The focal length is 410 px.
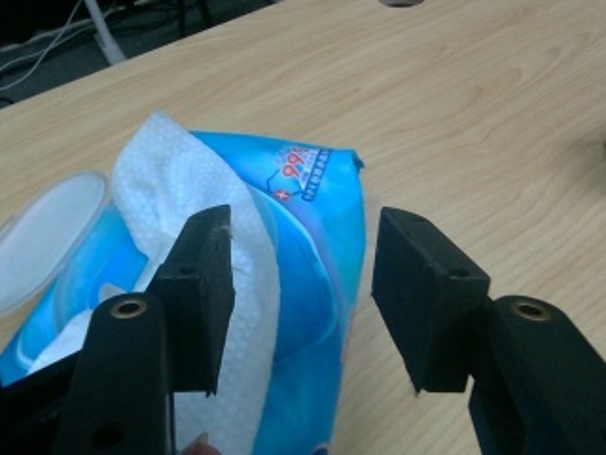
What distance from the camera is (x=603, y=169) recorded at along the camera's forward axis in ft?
0.917

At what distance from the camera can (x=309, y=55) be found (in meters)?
0.388

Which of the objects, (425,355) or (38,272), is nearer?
(425,355)

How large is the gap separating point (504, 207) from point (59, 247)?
248 mm

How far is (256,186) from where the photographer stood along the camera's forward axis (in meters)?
0.198

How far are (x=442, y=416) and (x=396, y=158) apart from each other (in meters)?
0.170

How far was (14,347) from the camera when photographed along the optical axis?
14.7 cm

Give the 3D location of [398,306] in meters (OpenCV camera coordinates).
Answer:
(0.021, 0.017, 0.092)

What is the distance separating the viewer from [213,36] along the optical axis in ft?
1.398

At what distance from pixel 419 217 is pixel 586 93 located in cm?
31.2

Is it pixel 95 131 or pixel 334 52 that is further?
pixel 334 52

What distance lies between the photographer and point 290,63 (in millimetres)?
382

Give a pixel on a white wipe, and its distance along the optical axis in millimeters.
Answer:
[190, 181], 169 millimeters

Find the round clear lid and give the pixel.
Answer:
(29, 239)

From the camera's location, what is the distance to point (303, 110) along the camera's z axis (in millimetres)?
336

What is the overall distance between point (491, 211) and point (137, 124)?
0.279 meters

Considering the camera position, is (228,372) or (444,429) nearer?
(228,372)

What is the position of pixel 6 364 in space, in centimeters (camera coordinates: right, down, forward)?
(-11.2, 5.2, 14.5)

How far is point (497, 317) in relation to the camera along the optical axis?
0.234ft
